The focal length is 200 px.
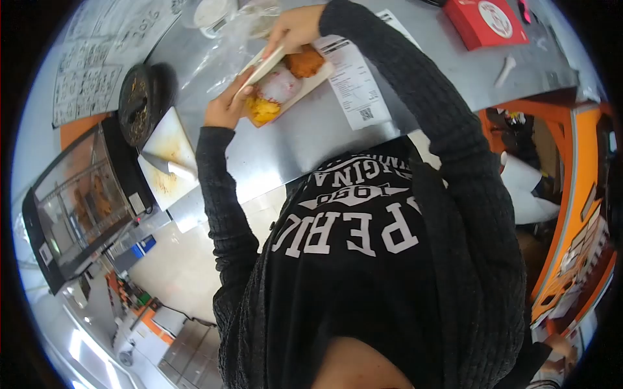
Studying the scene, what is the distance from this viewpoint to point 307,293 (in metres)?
0.154

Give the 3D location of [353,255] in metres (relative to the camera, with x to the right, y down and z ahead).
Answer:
(0.031, 0.047, 0.162)

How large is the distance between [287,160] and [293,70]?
24.0 cm

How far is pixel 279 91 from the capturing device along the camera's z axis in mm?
314

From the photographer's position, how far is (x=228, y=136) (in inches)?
10.48

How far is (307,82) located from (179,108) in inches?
14.57

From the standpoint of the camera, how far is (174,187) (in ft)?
1.753

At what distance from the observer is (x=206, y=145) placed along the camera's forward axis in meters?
0.247

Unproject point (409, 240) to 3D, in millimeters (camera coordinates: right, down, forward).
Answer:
(84, 37, 166)

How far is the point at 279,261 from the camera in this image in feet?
0.632

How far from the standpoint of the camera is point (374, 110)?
1.094 ft

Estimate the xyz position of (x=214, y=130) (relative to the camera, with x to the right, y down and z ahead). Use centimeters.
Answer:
(-14.8, -10.1, 24.6)

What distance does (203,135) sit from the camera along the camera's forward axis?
0.817 feet

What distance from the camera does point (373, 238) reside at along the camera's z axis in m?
0.181

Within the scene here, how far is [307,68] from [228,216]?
28.6cm
